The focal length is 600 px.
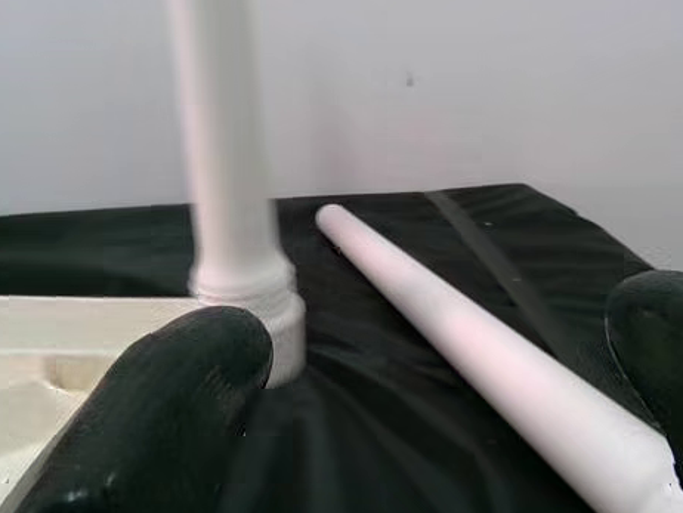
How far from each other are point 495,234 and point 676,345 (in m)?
0.489

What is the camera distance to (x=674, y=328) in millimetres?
80

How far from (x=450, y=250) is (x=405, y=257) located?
12.6 cm

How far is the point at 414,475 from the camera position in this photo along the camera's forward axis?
26.3cm

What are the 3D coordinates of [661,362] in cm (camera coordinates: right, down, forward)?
(4.6, 1.5, 8.2)

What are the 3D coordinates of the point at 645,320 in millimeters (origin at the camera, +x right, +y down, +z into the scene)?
(46, 10, 87)

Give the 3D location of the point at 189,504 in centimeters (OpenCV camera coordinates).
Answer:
(-1.7, 2.8, 6.9)

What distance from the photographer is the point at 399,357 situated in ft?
1.180

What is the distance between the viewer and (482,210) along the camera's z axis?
0.616 metres

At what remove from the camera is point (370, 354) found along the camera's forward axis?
36.2 centimetres

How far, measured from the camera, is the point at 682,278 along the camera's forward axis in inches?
3.41

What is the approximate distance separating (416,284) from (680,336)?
0.304 m

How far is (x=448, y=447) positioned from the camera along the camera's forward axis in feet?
0.920

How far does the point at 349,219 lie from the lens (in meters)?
0.504

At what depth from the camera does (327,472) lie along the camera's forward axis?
0.266 meters
